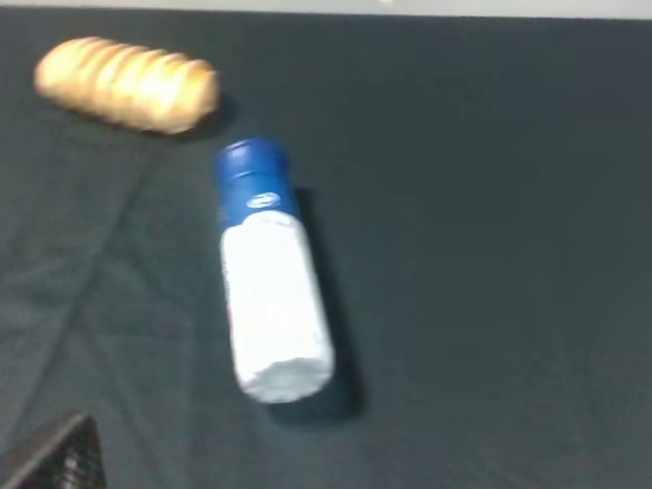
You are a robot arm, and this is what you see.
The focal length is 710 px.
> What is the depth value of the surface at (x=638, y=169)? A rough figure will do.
0.50 meters
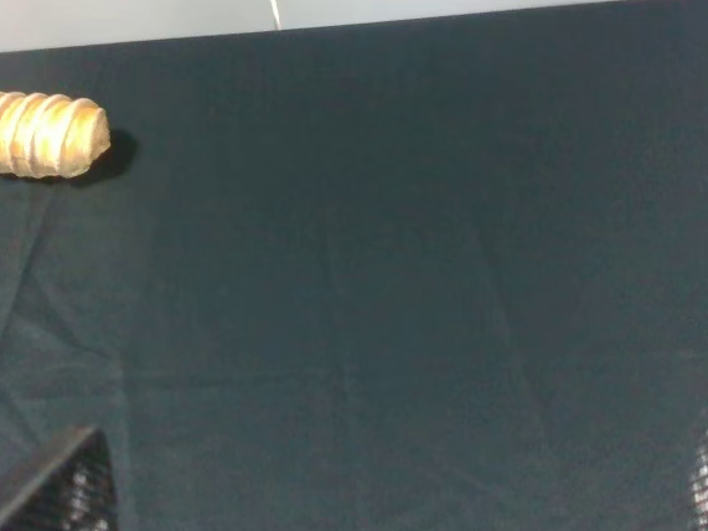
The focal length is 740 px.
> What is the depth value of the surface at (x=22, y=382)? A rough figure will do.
0.42 meters
